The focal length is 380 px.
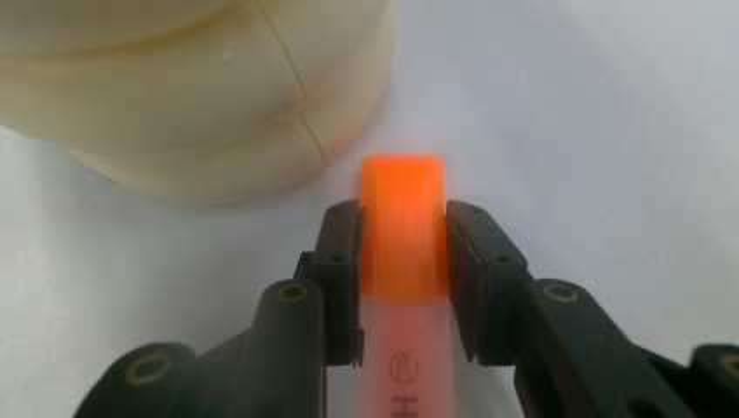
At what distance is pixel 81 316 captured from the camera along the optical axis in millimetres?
107

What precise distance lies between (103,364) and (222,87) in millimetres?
90

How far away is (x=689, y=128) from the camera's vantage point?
0.123 metres

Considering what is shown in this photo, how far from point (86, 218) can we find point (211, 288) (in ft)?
0.151

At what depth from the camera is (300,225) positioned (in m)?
0.114

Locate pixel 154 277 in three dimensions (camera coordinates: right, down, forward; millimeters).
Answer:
(-63, 20, 110)

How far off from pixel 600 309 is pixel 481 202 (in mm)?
58

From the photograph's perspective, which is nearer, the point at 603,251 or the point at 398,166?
the point at 398,166

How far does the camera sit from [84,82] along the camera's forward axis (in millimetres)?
58

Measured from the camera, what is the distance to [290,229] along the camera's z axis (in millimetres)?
114

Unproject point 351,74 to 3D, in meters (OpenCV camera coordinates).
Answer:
(-0.004, -0.032, 0.090)

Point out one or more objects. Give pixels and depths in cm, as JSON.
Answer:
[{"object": "orange marker", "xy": [401, 235], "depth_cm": 8.4}, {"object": "cream pot", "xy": [210, 96], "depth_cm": 6.4}]

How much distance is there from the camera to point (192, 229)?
11.4 centimetres

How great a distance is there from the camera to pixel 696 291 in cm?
10.9

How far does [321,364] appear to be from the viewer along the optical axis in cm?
5.2

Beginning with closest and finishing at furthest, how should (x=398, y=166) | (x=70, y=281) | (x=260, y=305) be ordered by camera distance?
(x=260, y=305), (x=398, y=166), (x=70, y=281)

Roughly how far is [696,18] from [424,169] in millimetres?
128
